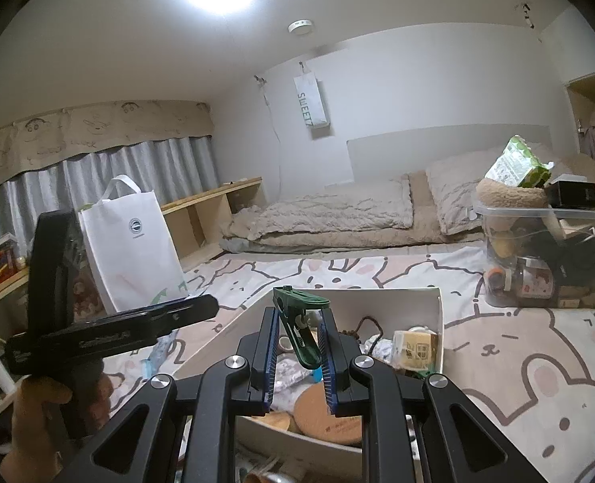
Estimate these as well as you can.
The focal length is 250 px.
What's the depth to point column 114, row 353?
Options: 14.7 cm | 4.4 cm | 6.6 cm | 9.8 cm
9.8 cm
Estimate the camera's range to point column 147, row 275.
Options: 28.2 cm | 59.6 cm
59.6 cm
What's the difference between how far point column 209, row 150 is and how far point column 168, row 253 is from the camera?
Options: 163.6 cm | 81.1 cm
81.1 cm
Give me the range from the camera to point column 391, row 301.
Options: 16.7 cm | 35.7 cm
35.7 cm
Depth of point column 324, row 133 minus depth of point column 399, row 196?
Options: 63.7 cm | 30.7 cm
30.7 cm
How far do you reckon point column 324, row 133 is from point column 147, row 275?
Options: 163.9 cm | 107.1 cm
107.1 cm
